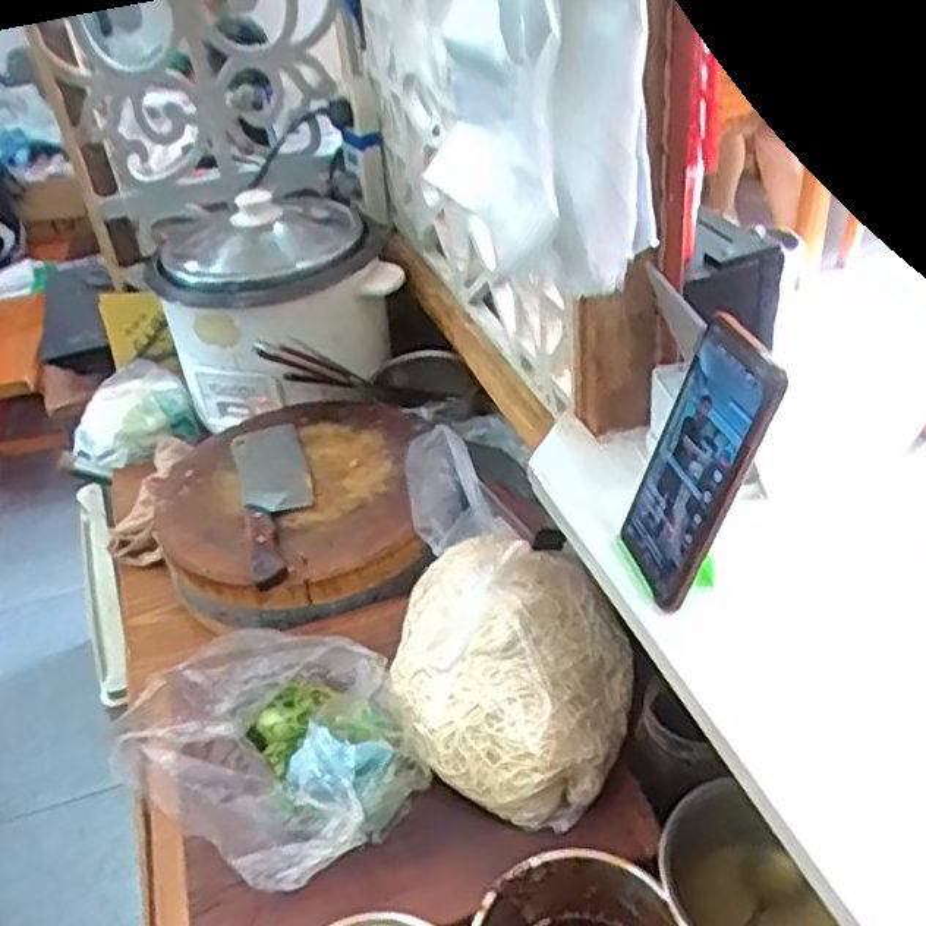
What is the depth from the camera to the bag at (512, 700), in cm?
73.1
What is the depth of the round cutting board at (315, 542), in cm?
96.4
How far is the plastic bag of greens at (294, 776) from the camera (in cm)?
65.2
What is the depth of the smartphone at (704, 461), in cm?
52.9
